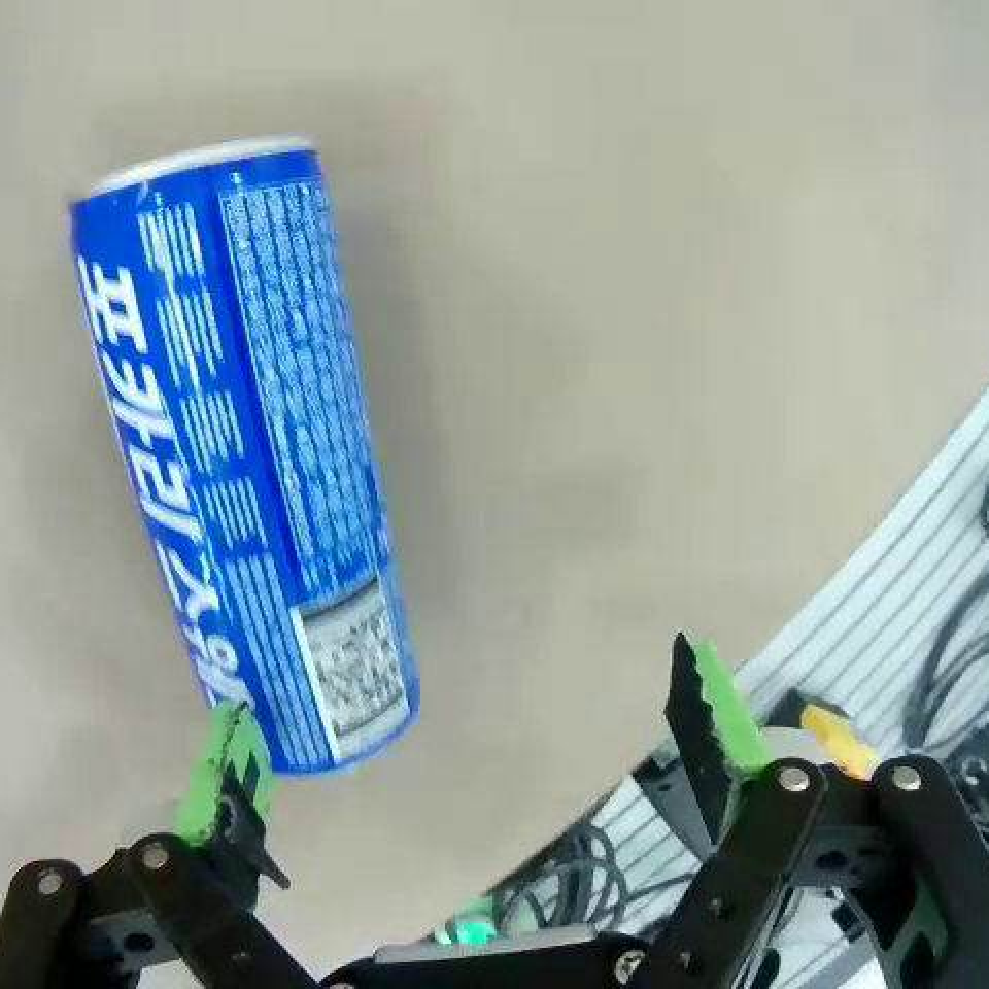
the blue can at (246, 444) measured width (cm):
5
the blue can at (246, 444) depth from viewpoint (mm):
132
